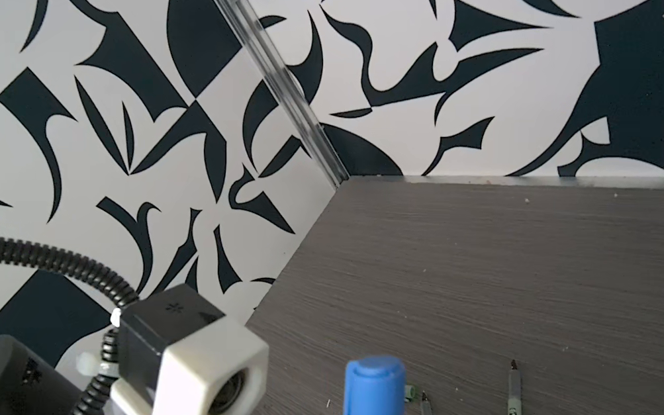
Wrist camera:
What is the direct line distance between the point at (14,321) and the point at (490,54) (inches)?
27.8
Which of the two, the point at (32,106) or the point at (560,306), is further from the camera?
point at (32,106)
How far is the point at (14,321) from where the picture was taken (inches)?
22.2
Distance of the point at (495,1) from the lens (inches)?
21.6
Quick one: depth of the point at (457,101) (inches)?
26.3
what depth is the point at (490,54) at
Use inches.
23.4
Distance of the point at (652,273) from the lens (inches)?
18.5
